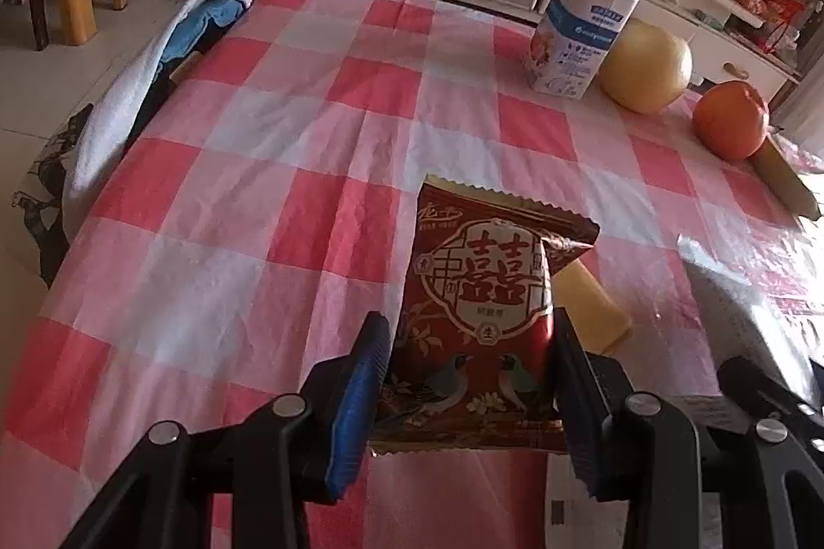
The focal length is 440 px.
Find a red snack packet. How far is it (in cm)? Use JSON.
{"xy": [467, 381], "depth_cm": 9.9}
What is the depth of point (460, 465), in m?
0.15
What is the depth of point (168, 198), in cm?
17.6
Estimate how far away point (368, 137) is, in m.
0.24
